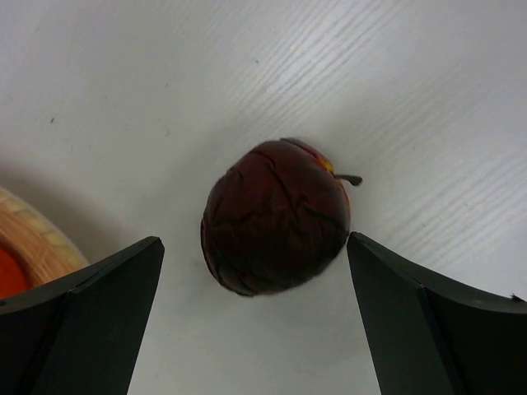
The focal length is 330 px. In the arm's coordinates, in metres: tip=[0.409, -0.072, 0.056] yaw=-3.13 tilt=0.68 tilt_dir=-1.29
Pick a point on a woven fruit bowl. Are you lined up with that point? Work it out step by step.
Woven fruit bowl: pixel (37, 254)
Going straight down, the gripper lands at: (254, 242)
Offset right in the image ≈ -0.146 m
Offset up in the image ≈ -0.023 m
Image right, in the arm's axes = (cos(yaw), sin(yaw)) = (cos(-3.13), sin(-3.13)) = (-1.000, -0.012)
Image up, in the arm's axes = (-sin(yaw), cos(yaw)) = (0.012, -1.000)
Move = offset right × image right + offset up × image up = -0.146 × (-1.000, -0.012) + (-0.023) × (0.012, -1.000) = (0.146, 0.025) m
Goal = tip + move = (0.409, -0.072) + (0.146, 0.025) = (0.555, -0.047) m
Distance to move = √(0.146² + 0.025²) = 0.148 m
Lined up (within 0.02 m)? 0.148 ≥ 0.02, so no
